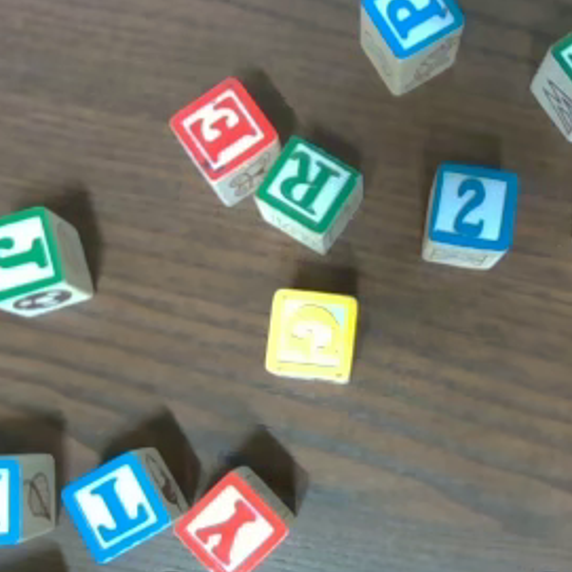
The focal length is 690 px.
1. Which has fewer pixel columns between it and the image's left edge: the blue-lettered block at (471,210) or the yellow cube at (313,321)?
A) the blue-lettered block
B) the yellow cube
B
2. Right or left: which direction should I push the blue-lettered block at (471,210) to widen its gap from the photo's centre line?
A) left
B) right
B
3. In which direction, leftward or rightward from the camera, would a sideways sweep of the yellow cube at (313,321) bring it into contact with the blue-framed cube at (125,501)?
A) leftward
B) rightward
A
